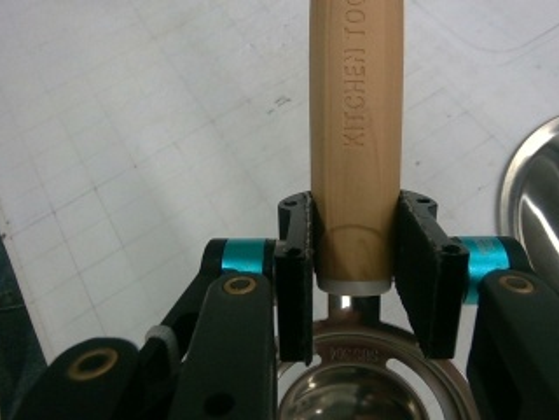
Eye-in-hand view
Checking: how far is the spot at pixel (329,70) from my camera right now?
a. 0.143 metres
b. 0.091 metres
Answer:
b.
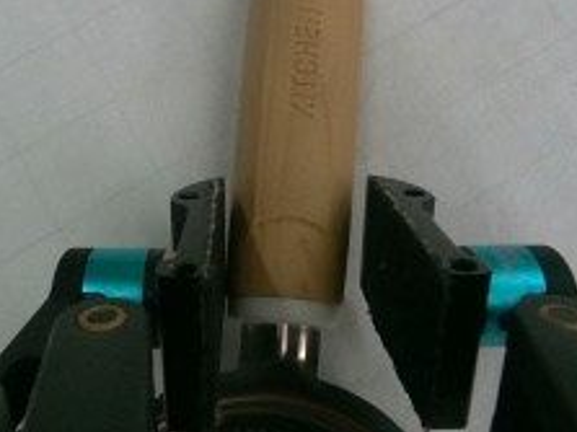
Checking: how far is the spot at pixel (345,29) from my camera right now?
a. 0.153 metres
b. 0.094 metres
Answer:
b.
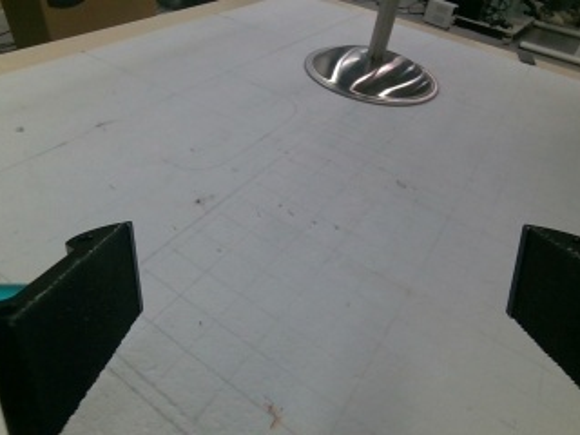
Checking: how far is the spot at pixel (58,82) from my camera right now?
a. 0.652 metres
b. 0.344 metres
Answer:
b.
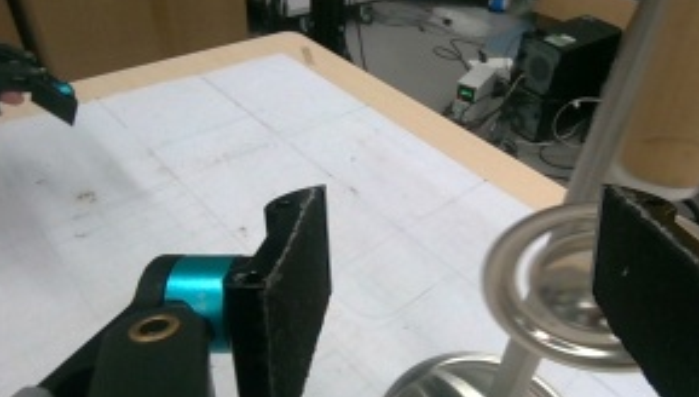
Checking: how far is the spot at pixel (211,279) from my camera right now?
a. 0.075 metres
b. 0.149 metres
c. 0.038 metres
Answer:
a.
